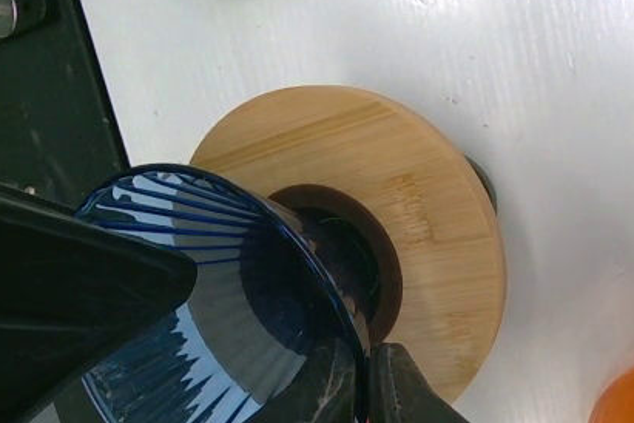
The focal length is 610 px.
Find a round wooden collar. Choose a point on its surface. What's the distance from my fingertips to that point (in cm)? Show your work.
Where the fingertips would meet: at (363, 346), depth ≈ 14.9 cm
Round wooden collar: at (344, 139), depth ≈ 18.2 cm
Forward = object depth − fingertip depth = 18.2 − 14.9 = 3.3 cm
Right of the fingertips ≈ -0.6 cm
Down from the fingertips ≈ -5.8 cm
Distance = √(forward² + right² + down²) = √(3.3² + (-0.6)² + (-5.8)²) = 6.7 cm
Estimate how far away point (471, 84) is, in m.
0.25
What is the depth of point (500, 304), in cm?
17.8
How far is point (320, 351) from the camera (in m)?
0.13
